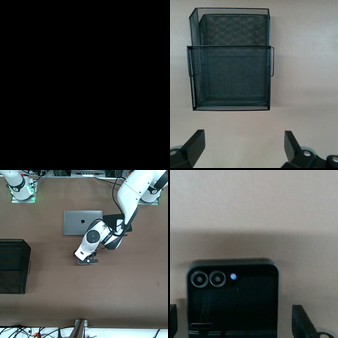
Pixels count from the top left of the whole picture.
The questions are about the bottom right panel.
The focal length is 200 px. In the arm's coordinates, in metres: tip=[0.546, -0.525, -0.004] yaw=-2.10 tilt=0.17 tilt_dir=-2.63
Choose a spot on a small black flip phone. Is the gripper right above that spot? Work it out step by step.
Small black flip phone: at (233, 286)
Where the gripper would land: (234, 309)
Gap right in the picture ≈ -0.001 m
Gap up in the picture ≈ 0.026 m
Picture right, in the arm's axes = (cos(yaw), sin(yaw)) = (cos(-2.10), sin(-2.10)) = (-0.505, -0.863)
Picture up, in the arm's axes = (-sin(yaw), cos(yaw)) = (0.863, -0.505)
Move = gap right × picture right + gap up × picture up = -0.001 × (-0.505, -0.863) + 0.026 × (0.863, -0.505) = (0.023, -0.012) m
Target = tip + move = (0.546, -0.525) + (0.023, -0.012) = (0.569, -0.537) m
Distance to move = √(0.023² + (-0.012)²) = 0.026 m
Lined up (within 0.02 m)? 0.026 ≥ 0.02, so no
